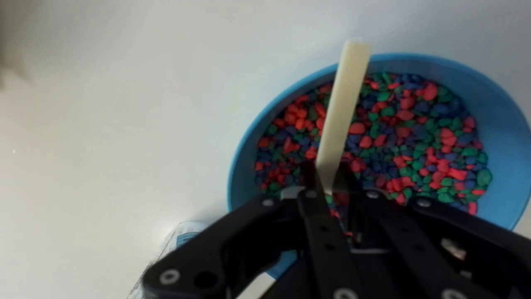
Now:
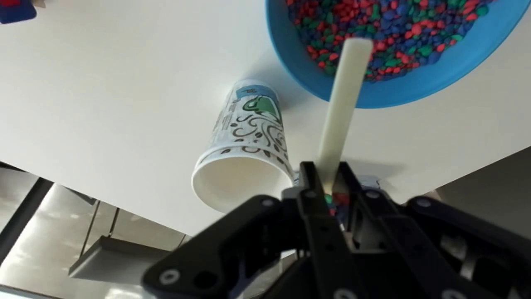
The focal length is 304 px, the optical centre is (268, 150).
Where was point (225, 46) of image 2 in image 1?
[179, 183]
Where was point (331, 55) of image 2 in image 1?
hidden
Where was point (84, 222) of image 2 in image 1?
out of view
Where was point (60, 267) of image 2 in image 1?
out of view
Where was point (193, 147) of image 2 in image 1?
[110, 281]
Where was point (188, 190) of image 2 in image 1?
out of view
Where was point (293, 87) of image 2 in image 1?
hidden
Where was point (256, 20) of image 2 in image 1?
[220, 166]
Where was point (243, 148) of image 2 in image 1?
out of view
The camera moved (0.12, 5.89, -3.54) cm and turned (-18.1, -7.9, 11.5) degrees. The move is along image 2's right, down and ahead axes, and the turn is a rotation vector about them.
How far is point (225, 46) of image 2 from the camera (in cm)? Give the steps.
Match in image 1: (179, 183)
Lens distortion: small
Without the rotation = (179, 183) rotated by (18.1, 7.9, -11.5) degrees = (221, 100)
Parallax in y = 100 - 46 = 54 px
Pixels from centre = 100 - 150 = -50 px
Depth = (focal length * move down - pixels from centre * move ahead) / parallax = (304 * 5.89 - (-50) * (-3.54)) / 54 = (1790.56 - 177) / 54 = 1613.56 / 54 = 29.9 cm
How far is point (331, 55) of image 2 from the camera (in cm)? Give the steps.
Match in image 1: hidden, so can't triangulate
Depth ≈ 26.2 cm
